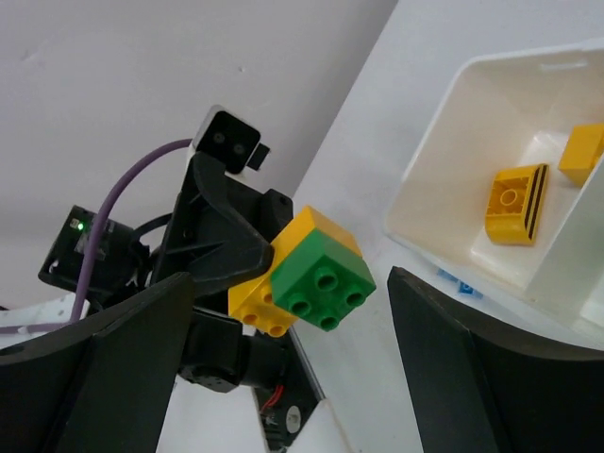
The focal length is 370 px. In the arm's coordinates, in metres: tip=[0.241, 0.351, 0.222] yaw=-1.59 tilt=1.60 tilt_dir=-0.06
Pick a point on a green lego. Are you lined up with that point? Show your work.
Green lego: pixel (322, 282)
Spot straight below the gripper: (292, 278)
Offset right in the image ≈ 0.007 m
Offset up in the image ≈ -0.003 m
Image right, in the arm's axes = (cos(yaw), sin(yaw)) = (cos(-1.59), sin(-1.59)) = (-0.019, -1.000)
Image up, in the arm's axes = (-sin(yaw), cos(yaw)) = (1.000, -0.019)
Move = offset right · image right + offset up · image up = 0.007 · (-0.019, -1.000) + (-0.003) · (1.000, -0.019) = (-0.003, -0.007) m
Goal = tip + move = (0.241, 0.351) + (-0.003, -0.007) = (0.238, 0.344) m
Length of the move = √((-0.003)² + (-0.007)²) = 0.008 m
Lined up (within 0.02 m)? 0.008 < 0.02, so yes
